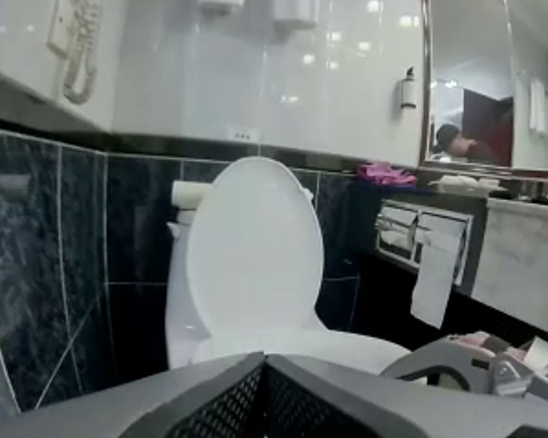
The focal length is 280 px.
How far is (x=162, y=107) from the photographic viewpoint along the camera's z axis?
2.498ft

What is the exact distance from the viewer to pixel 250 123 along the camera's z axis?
85.5cm

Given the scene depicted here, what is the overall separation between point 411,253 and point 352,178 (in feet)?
1.282

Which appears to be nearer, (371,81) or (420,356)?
(420,356)

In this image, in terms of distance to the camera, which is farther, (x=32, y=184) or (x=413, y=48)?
(x=413, y=48)

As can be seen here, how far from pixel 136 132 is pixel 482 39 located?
5.120 feet

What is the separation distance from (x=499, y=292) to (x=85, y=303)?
0.932 metres

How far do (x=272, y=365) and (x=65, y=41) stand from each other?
537 mm

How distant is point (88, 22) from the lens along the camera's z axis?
1.160 ft

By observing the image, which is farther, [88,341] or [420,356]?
[88,341]

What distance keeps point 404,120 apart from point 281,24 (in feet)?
2.027

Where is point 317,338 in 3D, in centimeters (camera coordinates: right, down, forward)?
(10.8, 29.2, 64.5)

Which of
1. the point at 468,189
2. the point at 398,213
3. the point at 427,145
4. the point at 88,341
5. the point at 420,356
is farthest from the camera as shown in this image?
the point at 427,145

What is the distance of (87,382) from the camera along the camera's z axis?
0.537 metres

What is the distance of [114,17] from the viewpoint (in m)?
0.578

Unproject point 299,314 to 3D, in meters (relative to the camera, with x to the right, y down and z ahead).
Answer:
(0.069, 0.257, 0.721)

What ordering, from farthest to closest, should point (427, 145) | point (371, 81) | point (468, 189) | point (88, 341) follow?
point (427, 145) → point (371, 81) → point (468, 189) → point (88, 341)

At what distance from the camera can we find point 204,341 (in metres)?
0.612

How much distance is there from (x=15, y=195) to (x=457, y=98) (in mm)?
1452

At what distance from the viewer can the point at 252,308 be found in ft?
2.222

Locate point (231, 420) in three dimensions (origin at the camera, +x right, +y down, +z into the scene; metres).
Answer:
(-0.014, 0.066, 0.079)

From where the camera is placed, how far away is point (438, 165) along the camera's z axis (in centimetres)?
106.5

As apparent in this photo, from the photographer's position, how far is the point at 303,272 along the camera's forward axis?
73.4cm
